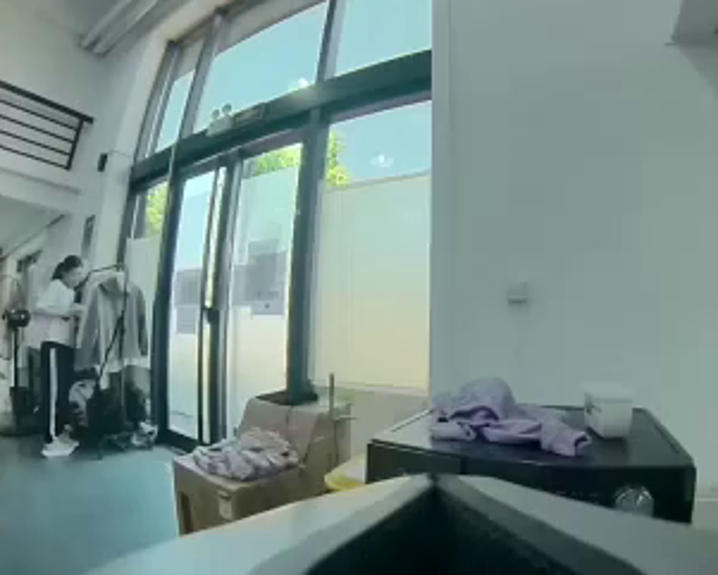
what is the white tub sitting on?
a dark, boxy appliance
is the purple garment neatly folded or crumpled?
crumpled up
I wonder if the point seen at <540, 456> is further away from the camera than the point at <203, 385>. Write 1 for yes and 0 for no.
0
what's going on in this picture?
a person stands by a clothes rack near tall glass doors, with crumpled clothes lying on a cardboard box and a dark appliance closer to the camera.
